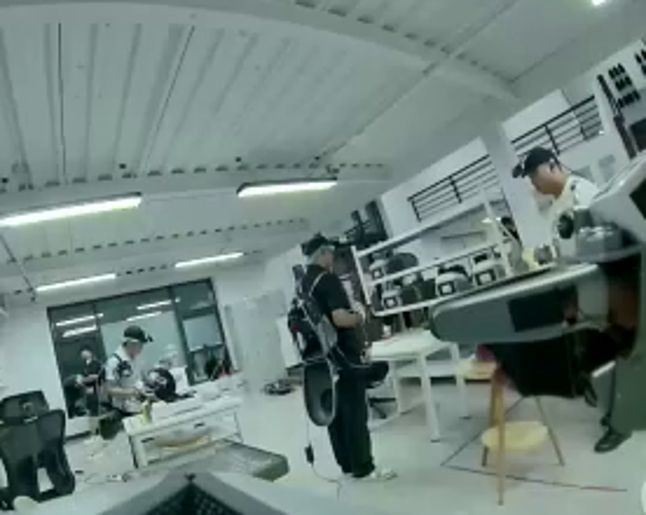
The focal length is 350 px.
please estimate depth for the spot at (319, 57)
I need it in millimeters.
From the lens, the spot at (319, 57) is about 2406 mm away.
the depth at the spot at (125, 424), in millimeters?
In this image, the depth of the spot at (125, 424) is roughly 1921 mm.
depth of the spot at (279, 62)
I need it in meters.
In this image, the depth of the spot at (279, 62) is roughly 2.315 m.
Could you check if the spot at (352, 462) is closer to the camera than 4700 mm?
yes
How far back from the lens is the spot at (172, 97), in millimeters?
The spot at (172, 97) lies at roughly 2190 mm from the camera.
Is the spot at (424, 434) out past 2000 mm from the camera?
yes
